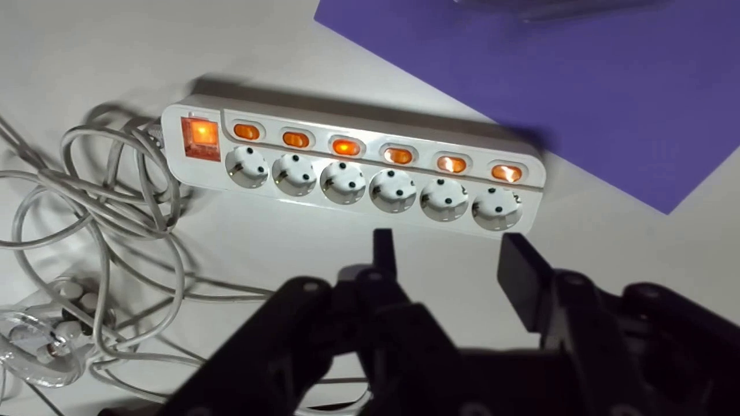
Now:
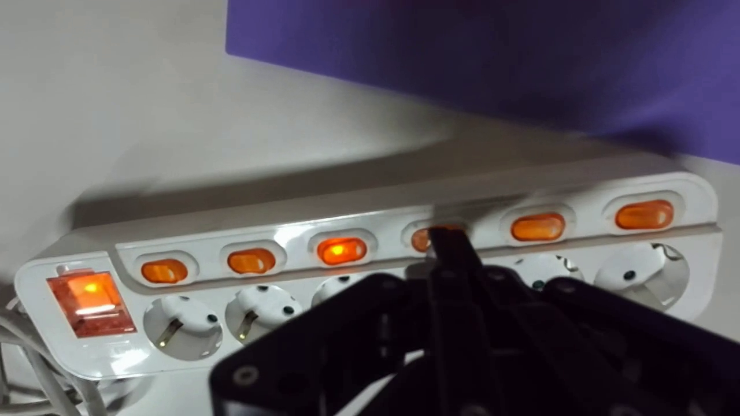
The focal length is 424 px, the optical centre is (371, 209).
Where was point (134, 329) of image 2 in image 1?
[219, 160]
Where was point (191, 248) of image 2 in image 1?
[265, 122]
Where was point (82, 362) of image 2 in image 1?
[182, 171]
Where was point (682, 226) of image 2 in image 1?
[524, 184]
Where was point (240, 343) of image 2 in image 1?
[276, 185]
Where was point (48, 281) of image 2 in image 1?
[181, 118]
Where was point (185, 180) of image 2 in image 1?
[265, 84]
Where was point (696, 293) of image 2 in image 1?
[524, 223]
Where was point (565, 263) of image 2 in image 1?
[463, 190]
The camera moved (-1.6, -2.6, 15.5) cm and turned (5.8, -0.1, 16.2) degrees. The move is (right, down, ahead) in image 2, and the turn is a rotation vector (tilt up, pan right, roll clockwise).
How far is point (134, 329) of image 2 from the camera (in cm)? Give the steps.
In image 1: (219, 160)
Lens distortion: small
Without the rotation = (219, 160) rotated by (-5.8, 0.1, -16.2) degrees = (218, 247)
Disparity in x = 218 − 134 = 84 px
Pixels from centre = 218 − 371 = -153 px
Depth = (focal length × move right − pixels from centre × move ahead) ÷ disparity = (424 × (-1.6) − (-153) × 15.5) ÷ 84 = (-678.4 − (-2371.5)) ÷ 84 = 1693.1 ÷ 84 = 20.2 cm
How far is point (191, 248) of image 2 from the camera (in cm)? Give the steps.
In image 1: (265, 122)
Lens distortion: small
Without the rotation = (265, 122) rotated by (-5.8, 0.1, -16.2) degrees = (253, 198)
Disparity in x = 253 − 191 = 62 px
Pixels from centre = 253 − 371 = -118 px
Depth = (focal length × move right − pixels from centre × move ahead) ÷ disparity = (424 × (-1.6) − (-118) × 15.5) ÷ 62 = (-678.4 − (-1829)) ÷ 62 = 1150.6 ÷ 62 = 18.6 cm
